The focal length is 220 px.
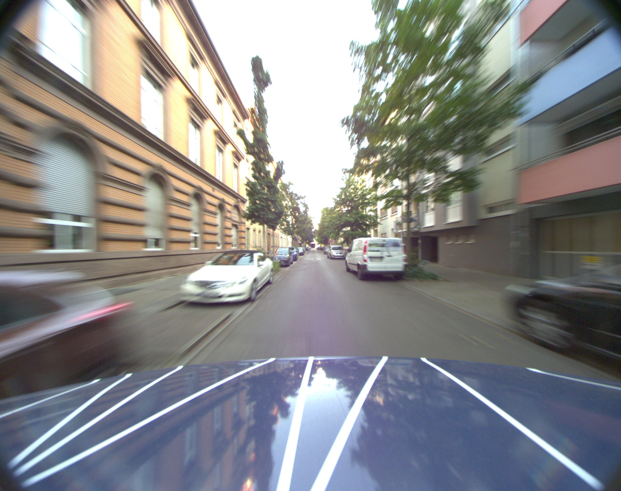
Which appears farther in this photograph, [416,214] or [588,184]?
[416,214]

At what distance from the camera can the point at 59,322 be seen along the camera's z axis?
65.2 inches

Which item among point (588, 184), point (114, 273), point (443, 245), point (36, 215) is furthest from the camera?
point (443, 245)

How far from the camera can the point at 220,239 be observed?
16047 millimetres

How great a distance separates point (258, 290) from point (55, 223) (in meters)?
6.67

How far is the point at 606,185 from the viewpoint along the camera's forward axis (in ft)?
17.3

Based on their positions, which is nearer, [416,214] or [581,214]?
[581,214]

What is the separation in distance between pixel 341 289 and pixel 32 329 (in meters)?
7.54

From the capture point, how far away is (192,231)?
485 inches

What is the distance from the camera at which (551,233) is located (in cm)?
805

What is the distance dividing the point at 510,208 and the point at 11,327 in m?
13.3

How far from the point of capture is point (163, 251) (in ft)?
32.4

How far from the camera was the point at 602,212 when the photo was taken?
6.29m

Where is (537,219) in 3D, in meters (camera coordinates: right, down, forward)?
(8.38, -1.04, 8.12)

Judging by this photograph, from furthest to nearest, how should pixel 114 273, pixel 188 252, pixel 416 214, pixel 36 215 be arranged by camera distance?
1. pixel 416 214
2. pixel 188 252
3. pixel 114 273
4. pixel 36 215

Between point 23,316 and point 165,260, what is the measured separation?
30.5 ft

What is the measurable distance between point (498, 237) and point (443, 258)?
167 inches

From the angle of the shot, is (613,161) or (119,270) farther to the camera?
(119,270)

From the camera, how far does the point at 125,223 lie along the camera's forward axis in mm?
7543

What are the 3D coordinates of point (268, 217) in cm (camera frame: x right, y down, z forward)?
(-218, -153, 1113)

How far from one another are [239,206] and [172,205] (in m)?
9.26

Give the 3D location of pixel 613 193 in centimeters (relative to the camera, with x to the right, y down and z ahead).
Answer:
(734, -131, 530)

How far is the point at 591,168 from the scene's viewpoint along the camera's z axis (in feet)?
18.2
